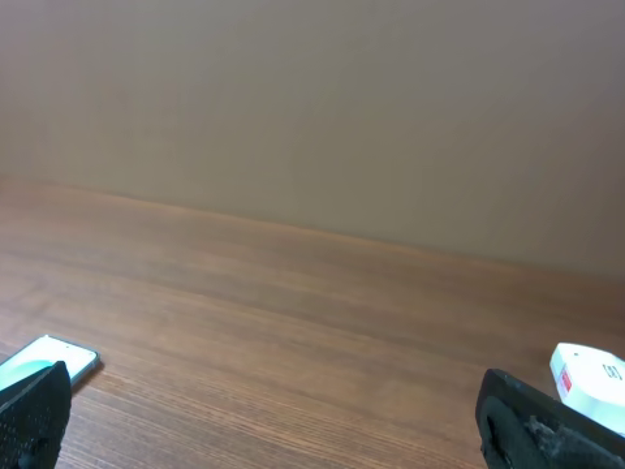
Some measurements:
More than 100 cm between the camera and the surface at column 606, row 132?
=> no
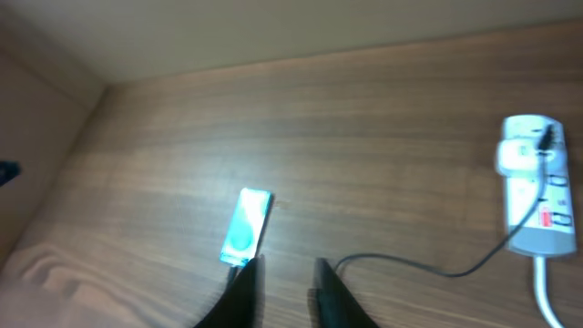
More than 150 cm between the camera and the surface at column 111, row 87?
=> no
